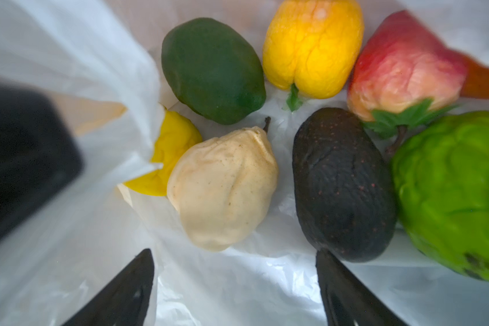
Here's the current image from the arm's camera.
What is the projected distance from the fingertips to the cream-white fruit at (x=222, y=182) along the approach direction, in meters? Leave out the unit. 0.026
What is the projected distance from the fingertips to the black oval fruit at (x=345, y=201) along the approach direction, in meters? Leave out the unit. 0.015
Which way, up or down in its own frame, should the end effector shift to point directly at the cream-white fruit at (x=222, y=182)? up
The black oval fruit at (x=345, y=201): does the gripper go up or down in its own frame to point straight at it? up
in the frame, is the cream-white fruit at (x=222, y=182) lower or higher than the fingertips higher
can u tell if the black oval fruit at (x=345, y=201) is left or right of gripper right
